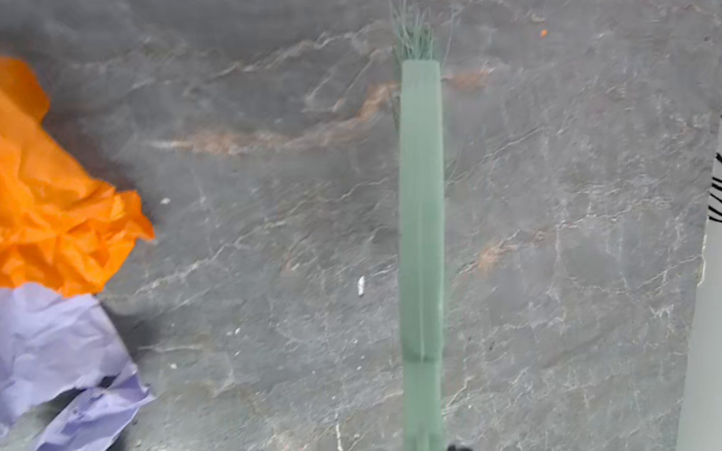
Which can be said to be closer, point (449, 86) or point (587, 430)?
point (449, 86)

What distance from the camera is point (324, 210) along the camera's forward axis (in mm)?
228

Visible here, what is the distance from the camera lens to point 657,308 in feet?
1.170

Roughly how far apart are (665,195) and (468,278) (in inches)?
8.10

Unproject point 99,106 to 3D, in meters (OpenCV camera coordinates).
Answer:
(-0.098, -0.043, 0.189)

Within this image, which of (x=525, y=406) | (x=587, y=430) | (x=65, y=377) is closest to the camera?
(x=65, y=377)

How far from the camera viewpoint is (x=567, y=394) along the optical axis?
31.9 cm

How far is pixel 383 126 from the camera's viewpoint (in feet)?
0.774

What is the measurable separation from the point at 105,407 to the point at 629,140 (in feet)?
1.139

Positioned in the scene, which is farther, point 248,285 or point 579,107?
point 579,107

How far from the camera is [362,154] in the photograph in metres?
0.233

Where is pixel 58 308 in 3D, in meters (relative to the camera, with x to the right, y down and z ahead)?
(-0.112, 0.029, 0.190)

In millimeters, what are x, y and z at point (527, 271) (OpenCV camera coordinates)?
(110, 28, 290)

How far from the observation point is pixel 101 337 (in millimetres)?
197

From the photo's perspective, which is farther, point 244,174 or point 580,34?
point 580,34

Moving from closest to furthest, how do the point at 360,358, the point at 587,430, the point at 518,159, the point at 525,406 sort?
the point at 360,358 → the point at 518,159 → the point at 525,406 → the point at 587,430

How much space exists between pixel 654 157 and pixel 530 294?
0.156 meters

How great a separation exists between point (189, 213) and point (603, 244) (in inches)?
10.87

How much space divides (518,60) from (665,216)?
0.195m

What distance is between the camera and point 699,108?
0.351 m

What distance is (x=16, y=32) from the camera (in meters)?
0.177

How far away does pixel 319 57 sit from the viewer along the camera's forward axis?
0.219 m

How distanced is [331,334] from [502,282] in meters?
0.114
